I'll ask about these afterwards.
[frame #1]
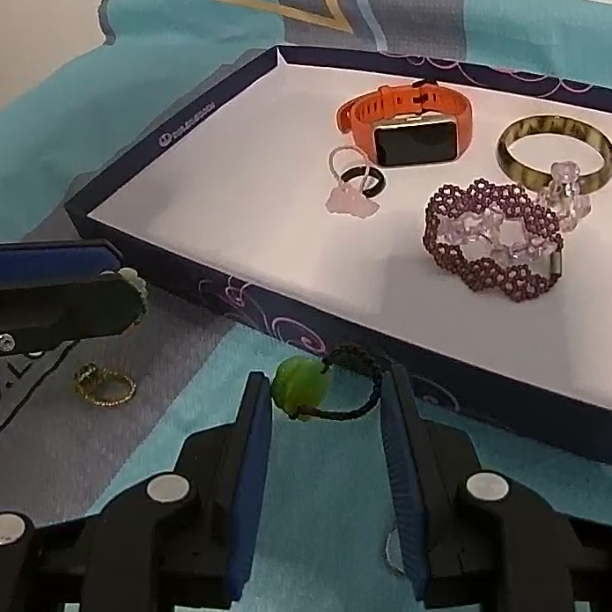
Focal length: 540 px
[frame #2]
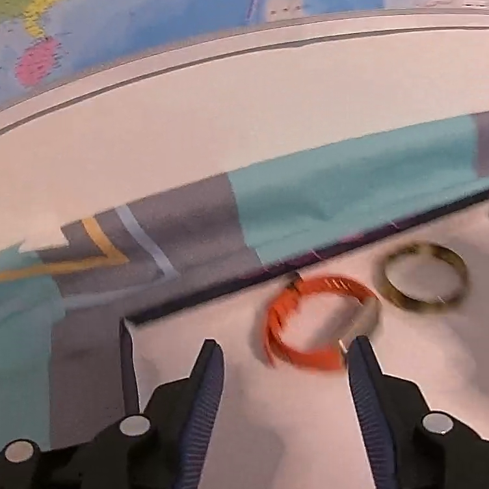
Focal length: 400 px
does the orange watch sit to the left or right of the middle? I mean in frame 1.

right

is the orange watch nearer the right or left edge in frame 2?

right

